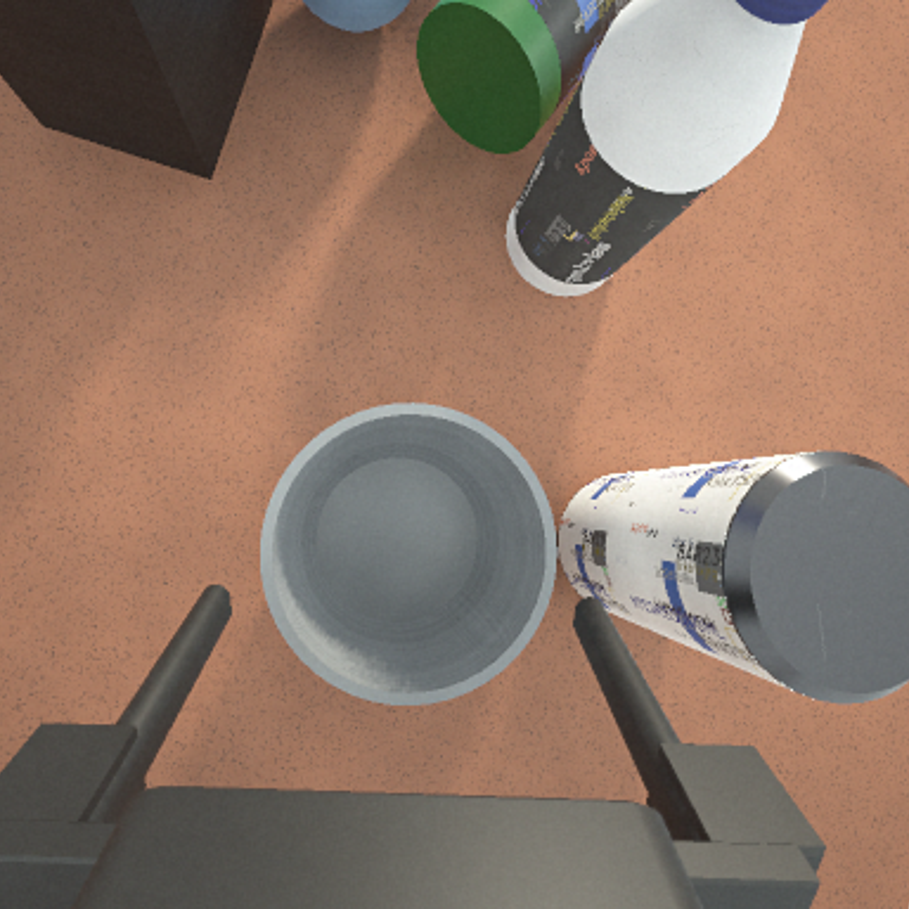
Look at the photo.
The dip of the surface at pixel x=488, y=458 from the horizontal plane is 84°.
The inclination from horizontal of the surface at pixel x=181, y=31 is 90°.
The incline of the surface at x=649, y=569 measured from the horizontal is 90°.
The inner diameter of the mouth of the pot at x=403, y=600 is 3.7 inches.
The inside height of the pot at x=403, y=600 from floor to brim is 2.4 inches.
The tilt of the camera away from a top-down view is 12°.
